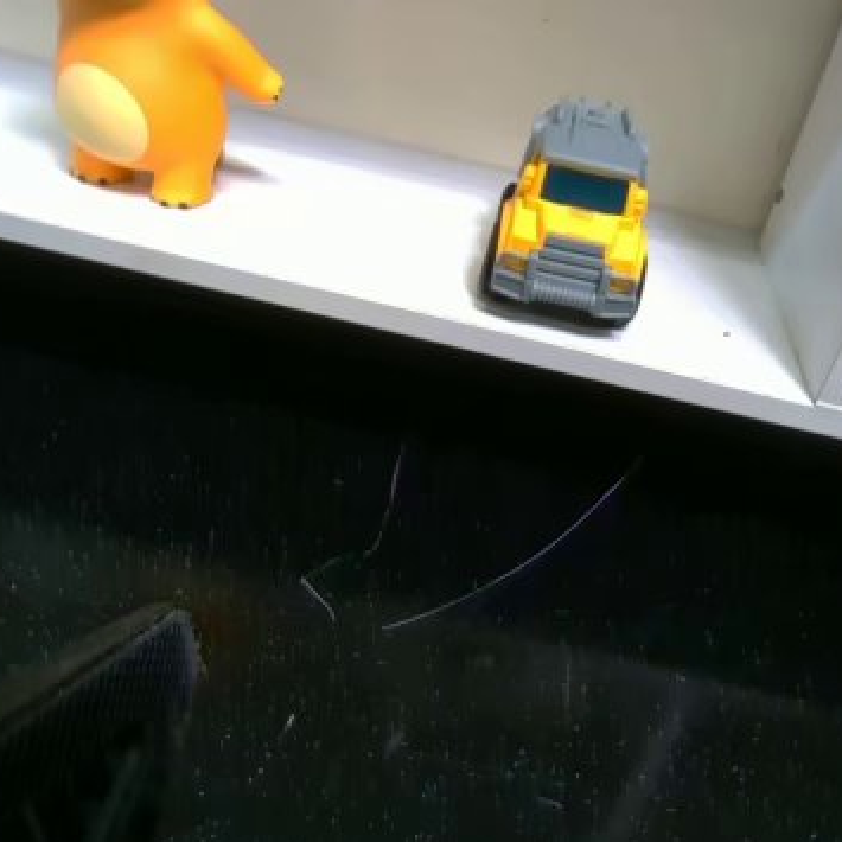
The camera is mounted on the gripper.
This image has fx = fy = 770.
Would the gripper, opening to 11 centimeters, be wide enough for the yellow truck at <568, 252>?
A. Yes
B. No
A.

Which horizontal direction must the yellow truck at <568, 252> itself travel to be centred in the picture?
A. left
B. right
A.

